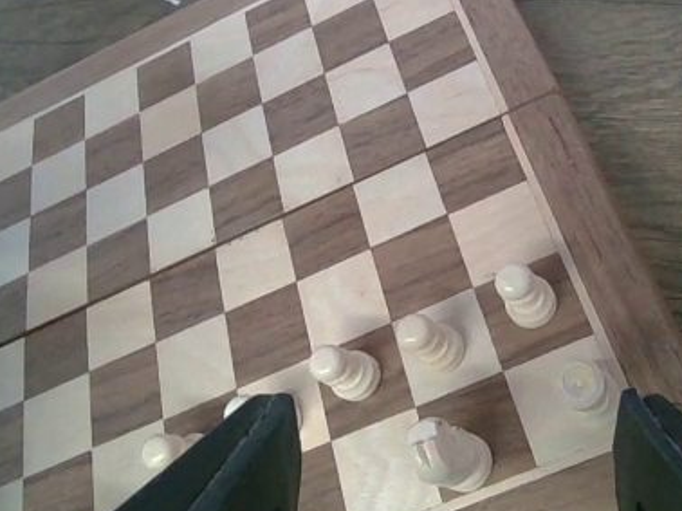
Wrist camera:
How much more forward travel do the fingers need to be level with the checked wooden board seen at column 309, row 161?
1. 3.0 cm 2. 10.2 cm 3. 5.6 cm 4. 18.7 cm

4

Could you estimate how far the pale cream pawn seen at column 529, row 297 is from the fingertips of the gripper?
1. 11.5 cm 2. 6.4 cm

1

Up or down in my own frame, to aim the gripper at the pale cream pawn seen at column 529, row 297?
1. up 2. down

2

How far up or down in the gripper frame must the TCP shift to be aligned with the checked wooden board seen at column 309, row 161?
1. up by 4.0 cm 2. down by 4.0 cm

2

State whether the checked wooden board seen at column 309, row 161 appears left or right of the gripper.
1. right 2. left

2

